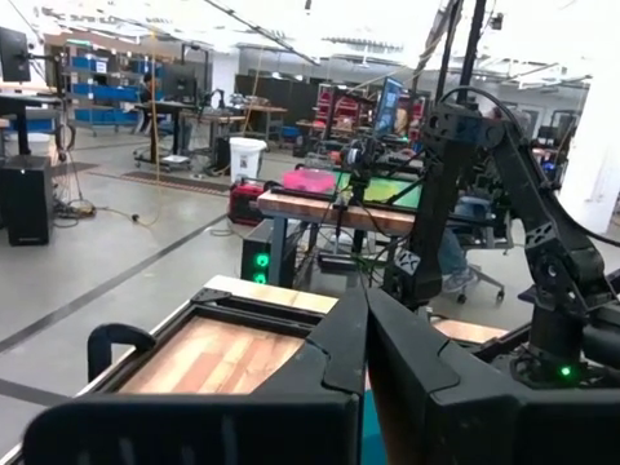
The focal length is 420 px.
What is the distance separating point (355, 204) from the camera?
5.931 ft

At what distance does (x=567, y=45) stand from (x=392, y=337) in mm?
5694

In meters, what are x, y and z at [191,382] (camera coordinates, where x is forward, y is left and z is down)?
(0.600, 0.168, 0.215)

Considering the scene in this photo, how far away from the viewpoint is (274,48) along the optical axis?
5.215m

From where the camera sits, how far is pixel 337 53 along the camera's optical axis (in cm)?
508.1

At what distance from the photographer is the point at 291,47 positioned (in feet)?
16.807

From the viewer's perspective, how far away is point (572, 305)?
1.427 ft

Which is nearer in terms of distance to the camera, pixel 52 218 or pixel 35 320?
pixel 35 320

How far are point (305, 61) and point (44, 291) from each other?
3.937 metres

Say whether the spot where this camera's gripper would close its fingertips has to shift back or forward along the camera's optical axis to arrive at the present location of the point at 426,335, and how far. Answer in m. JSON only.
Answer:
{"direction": "back", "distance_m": 0.033}

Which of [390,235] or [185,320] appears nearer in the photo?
[185,320]

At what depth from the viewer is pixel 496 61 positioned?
4.804 m

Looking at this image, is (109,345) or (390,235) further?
(390,235)

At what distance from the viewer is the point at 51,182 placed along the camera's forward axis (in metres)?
3.249

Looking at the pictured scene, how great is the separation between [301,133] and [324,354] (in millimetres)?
5542

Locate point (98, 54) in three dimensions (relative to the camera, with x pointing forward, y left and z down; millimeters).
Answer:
(5415, 2678, -2256)

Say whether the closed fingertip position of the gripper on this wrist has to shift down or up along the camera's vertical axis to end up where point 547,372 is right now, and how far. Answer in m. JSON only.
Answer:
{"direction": "down", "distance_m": 0.139}

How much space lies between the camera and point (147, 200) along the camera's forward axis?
4630mm

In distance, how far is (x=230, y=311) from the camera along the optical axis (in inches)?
30.59

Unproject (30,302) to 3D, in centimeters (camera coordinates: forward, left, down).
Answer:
(243.4, 159.2, 40.3)

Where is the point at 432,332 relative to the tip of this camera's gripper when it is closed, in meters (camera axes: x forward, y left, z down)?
(-0.031, -0.008, -0.001)

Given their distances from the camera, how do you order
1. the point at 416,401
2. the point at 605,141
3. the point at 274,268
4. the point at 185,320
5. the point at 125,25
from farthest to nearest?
the point at 125,25 > the point at 605,141 > the point at 274,268 > the point at 185,320 > the point at 416,401

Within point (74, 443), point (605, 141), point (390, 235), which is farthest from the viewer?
point (605, 141)

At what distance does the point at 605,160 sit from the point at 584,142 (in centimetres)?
28.3

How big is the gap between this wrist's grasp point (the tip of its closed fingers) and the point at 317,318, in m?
0.688

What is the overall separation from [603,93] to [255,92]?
12.874 feet

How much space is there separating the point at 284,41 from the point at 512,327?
4.152 m
